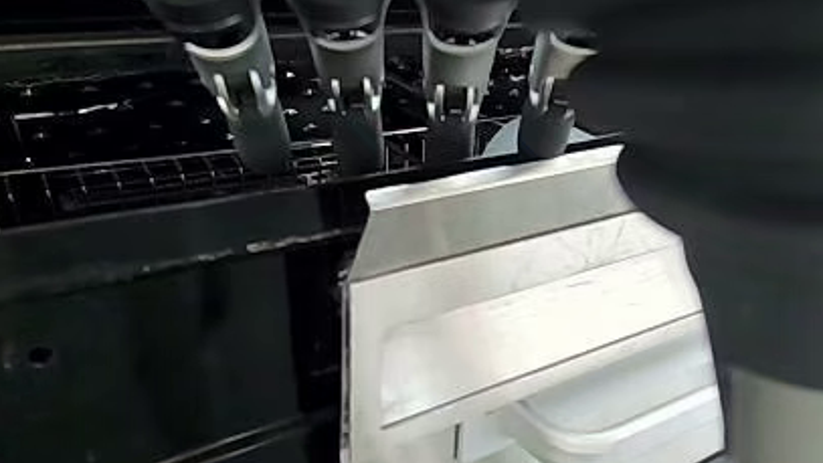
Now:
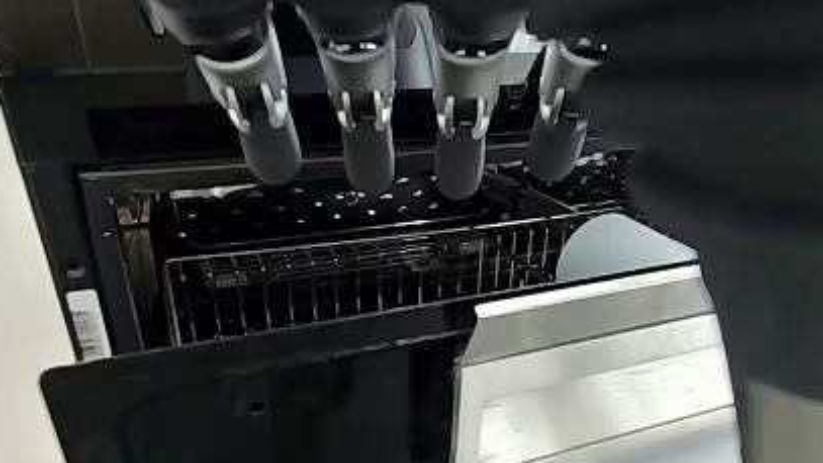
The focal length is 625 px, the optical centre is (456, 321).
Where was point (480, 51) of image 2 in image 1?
on the gripper
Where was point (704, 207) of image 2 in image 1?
on the gripper
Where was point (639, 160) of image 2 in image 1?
on the gripper
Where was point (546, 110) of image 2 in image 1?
on the gripper
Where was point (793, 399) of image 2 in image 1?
on the gripper
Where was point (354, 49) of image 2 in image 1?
on the gripper
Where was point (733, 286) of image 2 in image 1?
on the gripper
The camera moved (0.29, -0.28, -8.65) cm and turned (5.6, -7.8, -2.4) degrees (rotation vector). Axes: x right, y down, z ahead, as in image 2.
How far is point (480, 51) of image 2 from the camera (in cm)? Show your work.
In image 1: it moves with the camera, so can't triangulate
Estimated depth: about 13.3 cm
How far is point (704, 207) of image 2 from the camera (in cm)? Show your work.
In image 1: it moves with the camera, so can't triangulate
Estimated depth: about 6.4 cm
